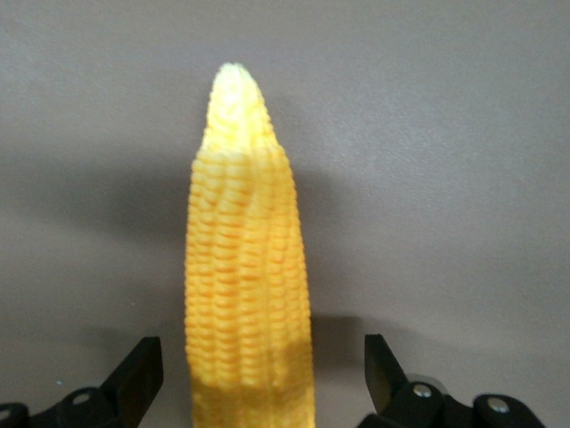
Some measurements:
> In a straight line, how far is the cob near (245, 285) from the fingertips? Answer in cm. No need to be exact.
Looks like 6 centimetres.
